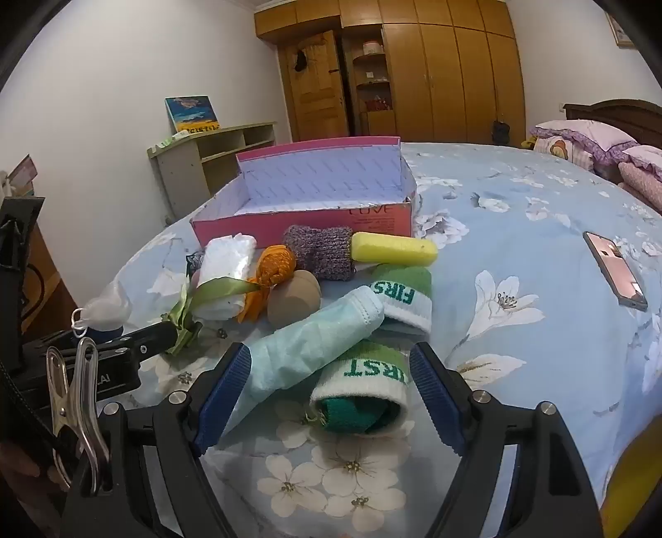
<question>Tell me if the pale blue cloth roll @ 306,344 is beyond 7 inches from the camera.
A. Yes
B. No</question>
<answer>B. No</answer>
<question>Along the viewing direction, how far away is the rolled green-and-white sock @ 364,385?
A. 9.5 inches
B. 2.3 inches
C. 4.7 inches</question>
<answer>C. 4.7 inches</answer>
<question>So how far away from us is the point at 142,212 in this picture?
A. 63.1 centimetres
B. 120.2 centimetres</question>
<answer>B. 120.2 centimetres</answer>
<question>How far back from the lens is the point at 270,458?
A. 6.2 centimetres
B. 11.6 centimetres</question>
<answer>B. 11.6 centimetres</answer>
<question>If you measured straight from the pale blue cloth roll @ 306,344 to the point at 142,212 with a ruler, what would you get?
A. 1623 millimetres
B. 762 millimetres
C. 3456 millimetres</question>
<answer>A. 1623 millimetres</answer>
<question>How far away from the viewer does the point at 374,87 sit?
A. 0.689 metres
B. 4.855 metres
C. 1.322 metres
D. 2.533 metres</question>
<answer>D. 2.533 metres</answer>
